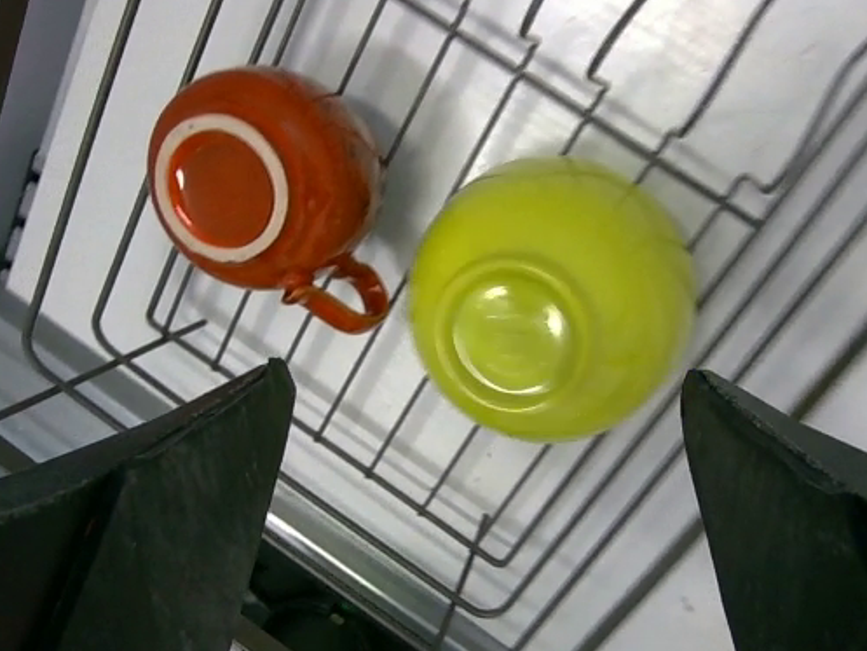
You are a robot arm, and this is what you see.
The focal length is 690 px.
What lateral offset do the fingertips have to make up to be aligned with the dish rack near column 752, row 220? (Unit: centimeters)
Right by 10.0 centimeters.

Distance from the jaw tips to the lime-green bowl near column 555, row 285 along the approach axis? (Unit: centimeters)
5.6 centimeters.

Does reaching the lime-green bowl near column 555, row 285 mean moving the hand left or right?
Right.

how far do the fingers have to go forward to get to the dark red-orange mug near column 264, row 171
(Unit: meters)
0.092 meters.

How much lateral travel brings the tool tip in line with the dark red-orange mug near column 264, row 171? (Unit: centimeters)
Left by 7.7 centimeters.

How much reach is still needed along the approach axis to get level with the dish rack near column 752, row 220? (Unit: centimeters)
11.7 centimeters.

